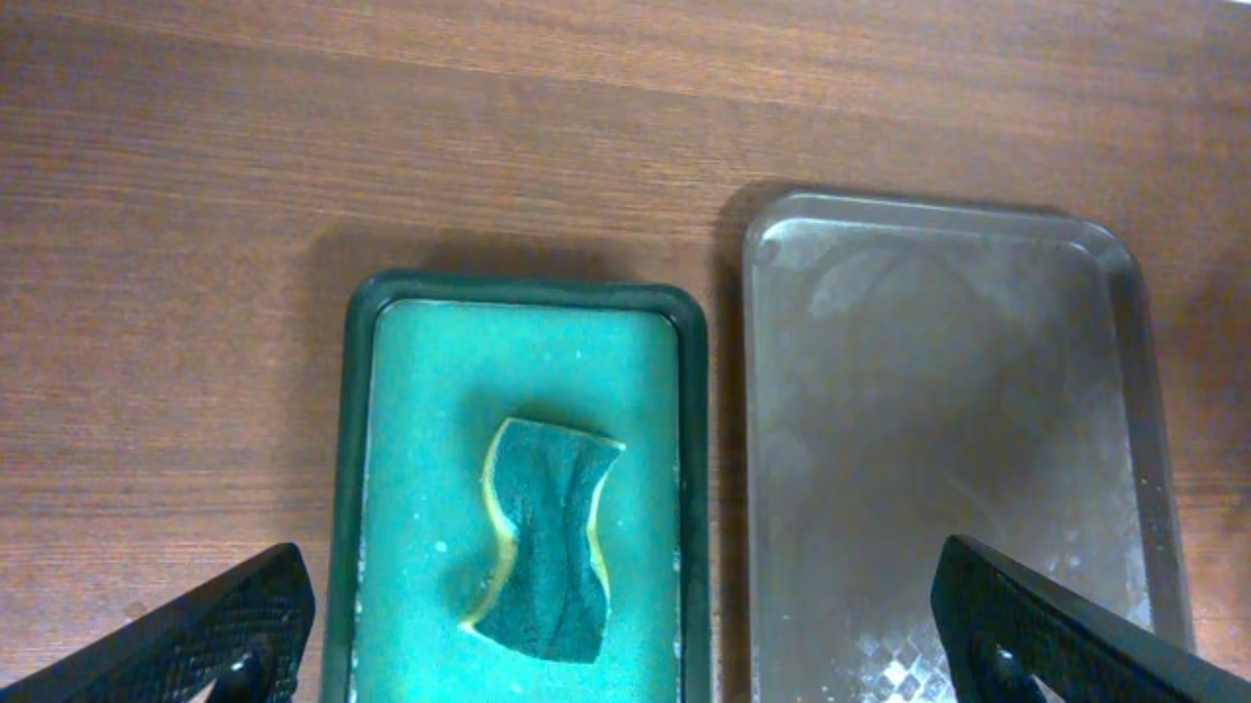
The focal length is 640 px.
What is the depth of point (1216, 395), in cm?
46.6
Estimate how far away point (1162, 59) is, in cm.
52.2
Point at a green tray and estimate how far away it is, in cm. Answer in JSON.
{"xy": [393, 286], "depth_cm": 34.1}
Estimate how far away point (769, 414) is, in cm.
39.3
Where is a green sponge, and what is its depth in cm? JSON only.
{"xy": [540, 614], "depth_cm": 31.8}
